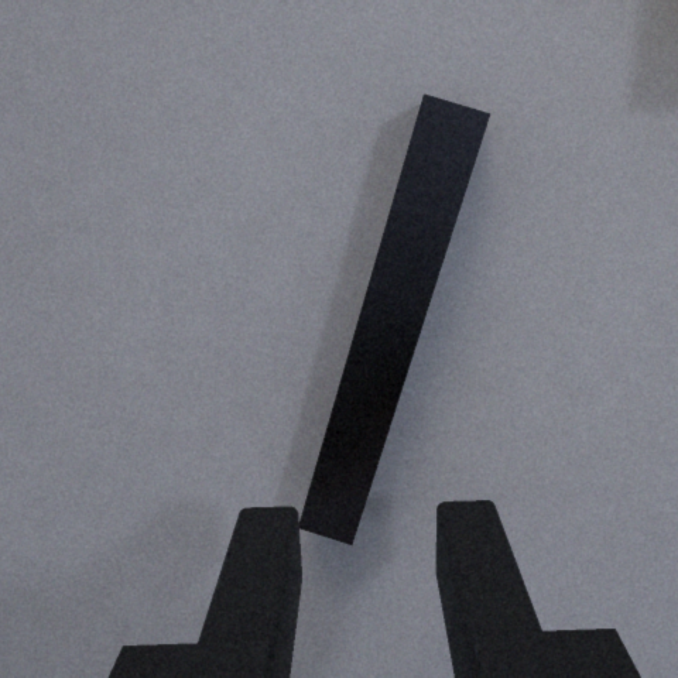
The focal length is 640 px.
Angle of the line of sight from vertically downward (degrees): 17 deg
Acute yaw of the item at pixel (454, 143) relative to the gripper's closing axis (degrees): 73 deg
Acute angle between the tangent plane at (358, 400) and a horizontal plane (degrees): 0 deg
